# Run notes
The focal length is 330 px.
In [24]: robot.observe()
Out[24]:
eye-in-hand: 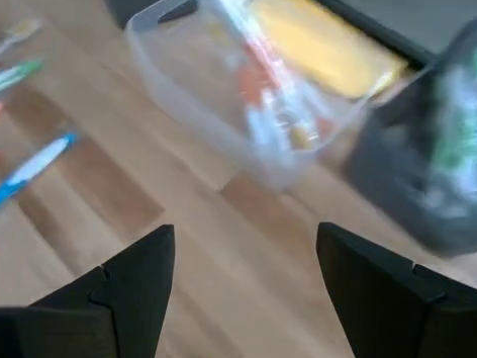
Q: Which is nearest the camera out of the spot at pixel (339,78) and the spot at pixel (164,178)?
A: The spot at pixel (164,178)
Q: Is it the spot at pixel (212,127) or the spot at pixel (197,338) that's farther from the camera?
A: The spot at pixel (212,127)
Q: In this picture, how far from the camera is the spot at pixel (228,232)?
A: Approx. 0.276 m
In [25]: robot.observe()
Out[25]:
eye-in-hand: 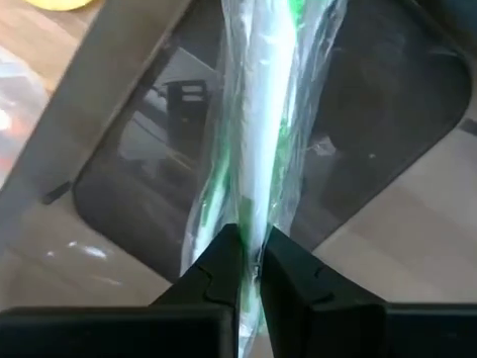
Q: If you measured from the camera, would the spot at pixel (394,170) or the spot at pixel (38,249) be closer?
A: The spot at pixel (394,170)
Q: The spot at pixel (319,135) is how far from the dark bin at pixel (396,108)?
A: Approx. 0.034 m
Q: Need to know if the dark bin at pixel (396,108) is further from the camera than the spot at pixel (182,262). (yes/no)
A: No
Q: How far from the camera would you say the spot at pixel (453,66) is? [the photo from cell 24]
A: Approx. 0.320 m
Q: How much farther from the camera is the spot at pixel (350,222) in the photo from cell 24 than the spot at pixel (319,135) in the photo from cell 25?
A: 0.140 m
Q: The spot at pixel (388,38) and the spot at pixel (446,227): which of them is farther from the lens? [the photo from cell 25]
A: The spot at pixel (446,227)
